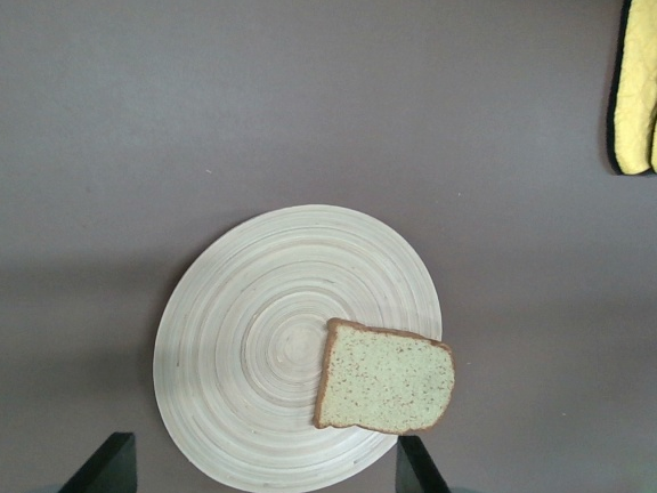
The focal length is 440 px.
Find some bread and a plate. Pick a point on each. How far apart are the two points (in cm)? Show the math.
Bread: at (387, 380), depth ≈ 46.6 cm
Plate: at (242, 331), depth ≈ 43.7 cm
Gap across the image ≈ 15.9 cm
Depth gap = 46.6 − 43.7 = 2.9 cm
Straight-line distance = √(gap across the image² + depth gap²) = √(15.9² + 2.9²) = 16.2 cm
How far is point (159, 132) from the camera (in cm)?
38.4
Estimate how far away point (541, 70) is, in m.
0.503
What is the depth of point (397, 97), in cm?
45.1
